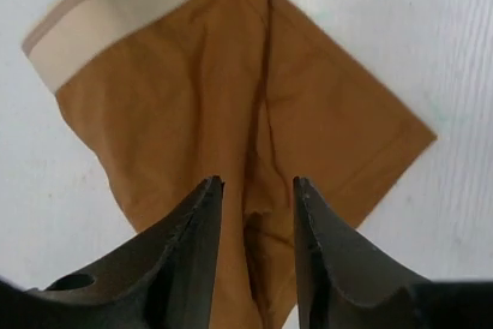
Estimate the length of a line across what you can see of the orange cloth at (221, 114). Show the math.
Physical span ≈ 15.5 cm
Opposite edges: (126, 214), (311, 22)
Apparent span = sqrt((311 - 126)^2 + (214 - 22)^2) = 267 px
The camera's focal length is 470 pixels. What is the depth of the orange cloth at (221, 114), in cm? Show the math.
Distance = focal length * physical span / apparent span = 470 * 15.5 / 267 = 27.3 cm
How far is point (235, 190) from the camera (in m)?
0.270
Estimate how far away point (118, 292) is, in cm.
6.5
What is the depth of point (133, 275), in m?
0.075
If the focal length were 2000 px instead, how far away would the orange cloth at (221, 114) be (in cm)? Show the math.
Distance = focal length * physical span / apparent span = 2000 * 15.5 / 267 = 116.1 cm
